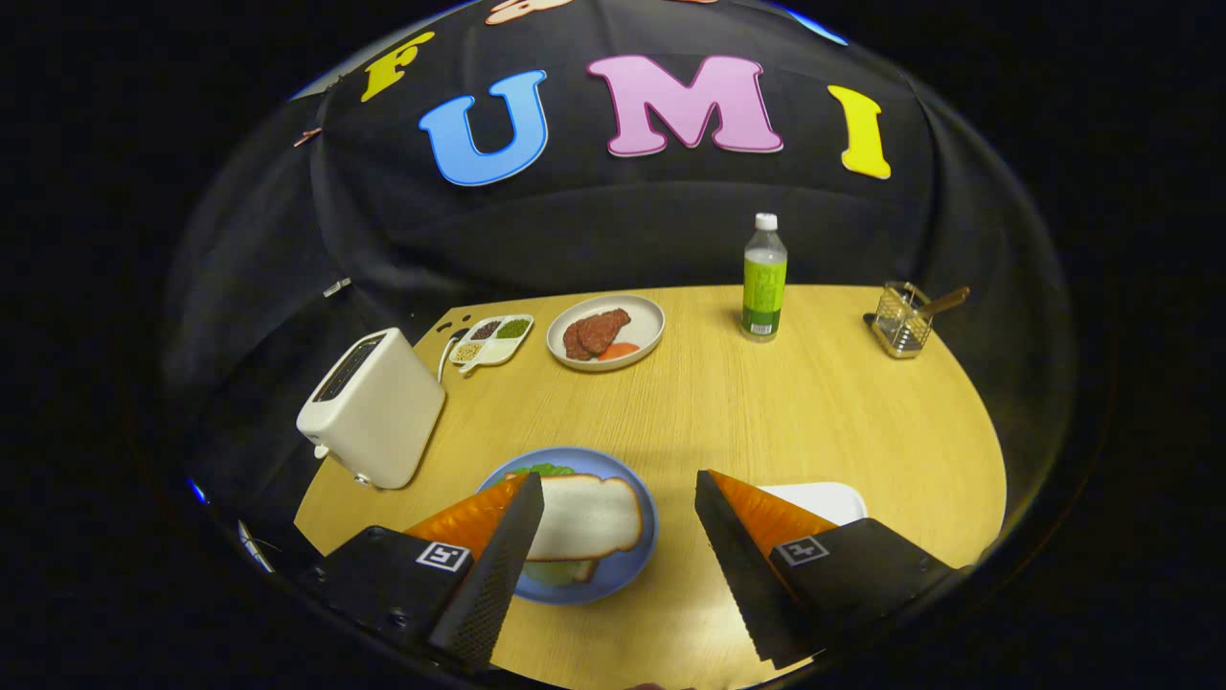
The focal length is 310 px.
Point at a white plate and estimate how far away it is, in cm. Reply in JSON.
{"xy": [640, 332], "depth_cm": 53.3}
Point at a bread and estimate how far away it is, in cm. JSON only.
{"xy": [589, 528], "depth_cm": 25.0}
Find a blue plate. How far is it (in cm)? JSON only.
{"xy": [619, 568], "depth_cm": 21.8}
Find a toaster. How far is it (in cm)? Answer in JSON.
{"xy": [372, 408], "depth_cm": 29.3}
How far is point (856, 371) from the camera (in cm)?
36.0
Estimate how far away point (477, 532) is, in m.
0.084
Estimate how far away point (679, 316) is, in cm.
55.6
